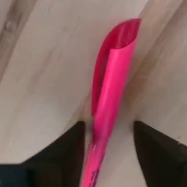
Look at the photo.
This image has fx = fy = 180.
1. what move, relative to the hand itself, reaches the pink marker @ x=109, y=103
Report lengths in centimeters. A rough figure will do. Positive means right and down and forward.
0, -2, -1
